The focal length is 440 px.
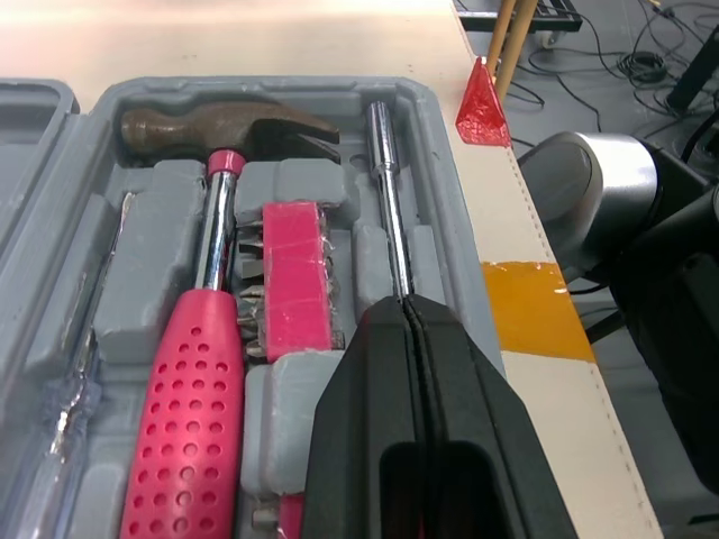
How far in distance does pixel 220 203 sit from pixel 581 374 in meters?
0.116

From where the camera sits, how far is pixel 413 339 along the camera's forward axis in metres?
0.077

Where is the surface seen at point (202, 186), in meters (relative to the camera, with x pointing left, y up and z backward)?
(0.050, 0.026, -0.141)

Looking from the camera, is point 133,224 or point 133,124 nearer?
point 133,224

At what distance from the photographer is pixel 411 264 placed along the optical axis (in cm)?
12.3

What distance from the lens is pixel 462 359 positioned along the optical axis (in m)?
0.070

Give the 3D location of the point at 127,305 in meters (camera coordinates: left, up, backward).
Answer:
(0.059, -0.010, -0.112)

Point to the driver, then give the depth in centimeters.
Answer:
(385, 191), 14.3 centimeters

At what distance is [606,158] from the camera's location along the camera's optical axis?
0.272 meters

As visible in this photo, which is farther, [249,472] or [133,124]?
[133,124]

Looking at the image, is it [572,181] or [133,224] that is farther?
[572,181]

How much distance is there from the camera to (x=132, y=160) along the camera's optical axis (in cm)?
15.1

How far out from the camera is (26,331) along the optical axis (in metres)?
0.106

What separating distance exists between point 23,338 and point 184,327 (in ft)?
0.126

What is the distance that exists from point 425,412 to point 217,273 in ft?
0.256

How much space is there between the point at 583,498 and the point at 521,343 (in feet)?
0.136

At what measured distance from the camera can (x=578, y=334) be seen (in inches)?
5.12

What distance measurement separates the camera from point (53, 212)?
0.126m
